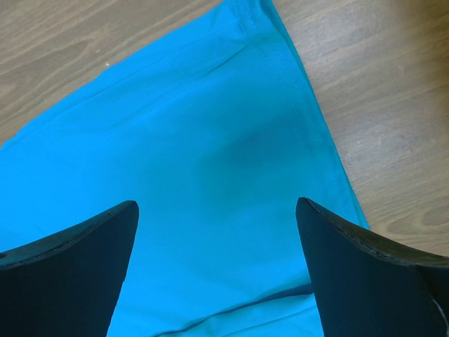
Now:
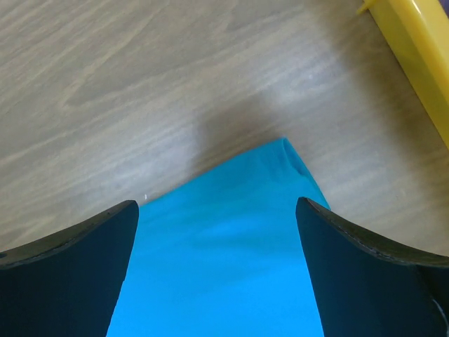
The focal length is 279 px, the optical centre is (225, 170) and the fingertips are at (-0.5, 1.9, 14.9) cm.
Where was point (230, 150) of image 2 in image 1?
[199, 6]
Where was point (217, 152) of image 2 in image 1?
[185, 8]
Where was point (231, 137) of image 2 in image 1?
out of view
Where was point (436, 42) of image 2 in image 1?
out of view
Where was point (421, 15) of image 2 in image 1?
out of view
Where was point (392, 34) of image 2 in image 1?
out of view
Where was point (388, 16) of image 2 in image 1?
out of view
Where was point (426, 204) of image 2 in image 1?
[427, 86]
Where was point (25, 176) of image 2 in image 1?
out of view
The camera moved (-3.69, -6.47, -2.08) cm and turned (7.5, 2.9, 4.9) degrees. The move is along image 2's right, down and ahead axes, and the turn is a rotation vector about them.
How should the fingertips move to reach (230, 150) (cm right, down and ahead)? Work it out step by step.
Match in image 1: (199, 6)
Lens distortion: small
Corrected for the turn = (199, 6) rotated by (-7.5, -2.9, -4.9) degrees = (175, 54)
Disparity in y = 54 − 150 = -96 px
Pixels from centre = 54 − 170 = -116 px
Depth = (focal length × move down − pixels from centre × move ahead) ÷ disparity = (279 × (-6.47) − (-116) × (-2.08)) ÷ (-96) = (-1805.13 − 241.28) ÷ (-96) = -2046.41 ÷ (-96) = 21.3 cm
Right of the camera = (x − centre x) × depth ÷ focal length = (230 − 225) × 21.3 ÷ 279 = 0.4 cm
Down from the camera = (y − centre y) × depth ÷ focal length = (150 − 170) × 21.3 ÷ 279 = -1.5 cm
From the fingertips = (right, down, depth) − fingertips = (0.4, -1.5, 21.3) − (-0.5, 1.9, 14.9) = (0.9, -3.4, 6.4) cm
Between the fingers? no
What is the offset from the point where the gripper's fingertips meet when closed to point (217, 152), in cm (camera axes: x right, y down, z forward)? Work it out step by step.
Match in image 1: (185, 8)
Lens distortion: small
Corrected for the turn = (185, 8) rotated by (-7.5, -2.9, -4.9) degrees = (162, 57)
Disparity in y = 57 − 152 = -95 px
Pixels from centre = 57 − 170 = -113 px
Depth = (focal length × move down − pixels from centre × move ahead) ÷ disparity = (279 × (-6.47) − (-113) × (-2.08)) ÷ (-95) = (-1805.13 − 235.04) ÷ (-95) = -2040.17 ÷ (-95) = 21.5 cm
Right of the camera = (x − centre x) × depth ÷ focal length = (217 − 225) × 21.5 ÷ 279 = -0.6 cm
Down from the camera = (y − centre y) × depth ÷ focal length = (152 − 170) × 21.5 ÷ 279 = -1.4 cm
From the fingertips = (right, down, depth) − fingertips = (-0.6, -1.4, 21.5) − (-0.5, 1.9, 14.9) = (-0.1, -3.3, 6.6) cm
Between the fingers? no
